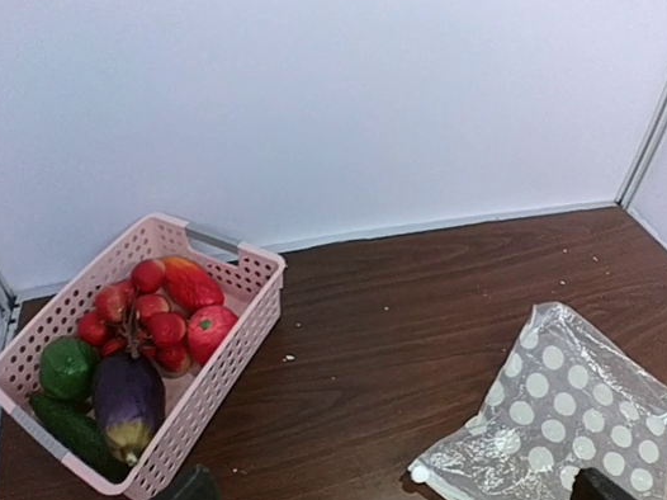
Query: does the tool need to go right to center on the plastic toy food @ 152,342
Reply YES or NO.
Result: NO
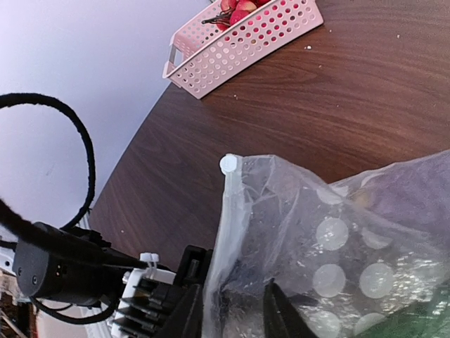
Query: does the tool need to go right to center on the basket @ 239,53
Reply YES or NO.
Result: YES
